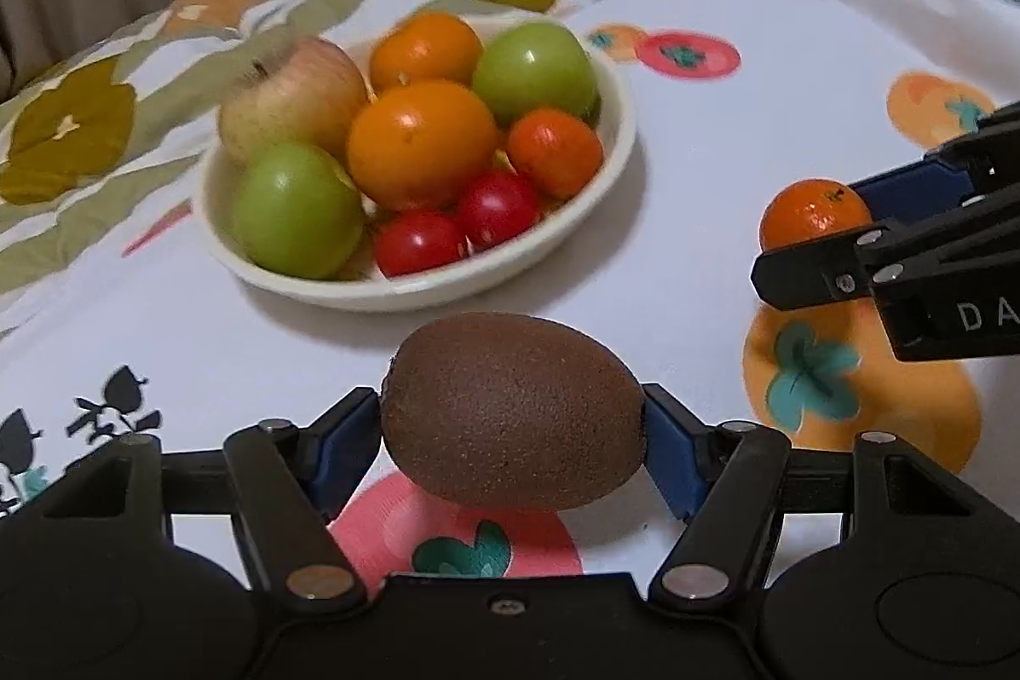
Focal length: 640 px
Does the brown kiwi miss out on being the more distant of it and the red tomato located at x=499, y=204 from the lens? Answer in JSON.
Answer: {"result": "yes"}
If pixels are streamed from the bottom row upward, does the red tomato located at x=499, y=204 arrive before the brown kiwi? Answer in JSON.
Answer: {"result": "no"}
